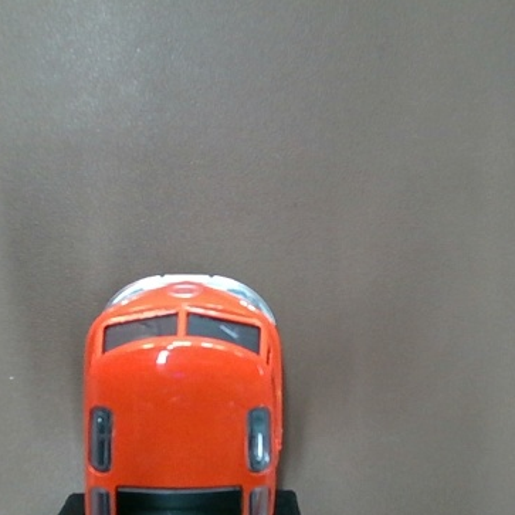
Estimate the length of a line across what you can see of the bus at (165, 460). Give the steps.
Physical span: about 4.2 cm
Opposite edges: (85, 460), (277, 460)
Apparent span = 277 - 85 = 192 px
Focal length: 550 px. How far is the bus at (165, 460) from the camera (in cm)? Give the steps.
Depth = focal length * physical span / apparent span = 550 * 4.2 / 192 = 12.0 cm
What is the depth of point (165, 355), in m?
0.115
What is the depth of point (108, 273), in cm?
16.4
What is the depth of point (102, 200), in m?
0.162
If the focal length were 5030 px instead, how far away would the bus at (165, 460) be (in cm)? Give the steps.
Depth = focal length * physical span / apparent span = 5030 * 4.2 / 192 = 110.0 cm
